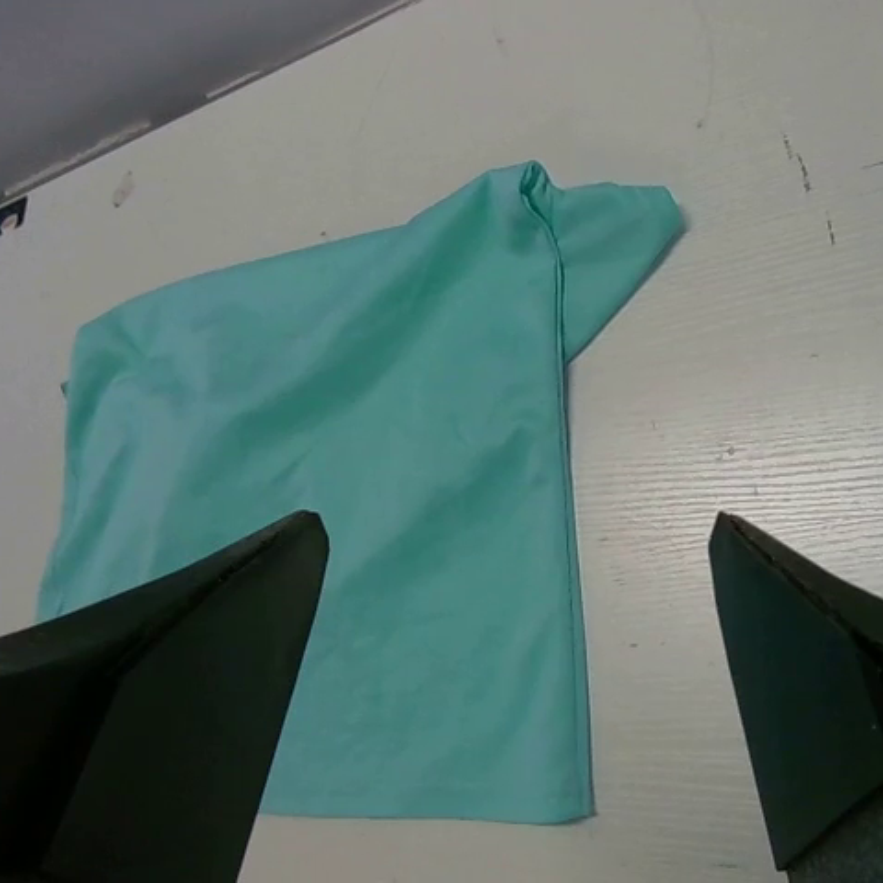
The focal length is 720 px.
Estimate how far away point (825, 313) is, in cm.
33.2
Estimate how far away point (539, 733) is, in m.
0.345
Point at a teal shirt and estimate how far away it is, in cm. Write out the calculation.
Position in the image: (368, 381)
Endpoints: (296, 814), (386, 230)
Size in the image = sqrt((386 - 296)^2 + (814 - 230)^2) = 591 px
Physical size: about 35.2 cm
Distance from the camera = focal length * physical size / size in the image = 720 * 35.2 / 591 = 42.9 cm
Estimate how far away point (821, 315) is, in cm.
33.3
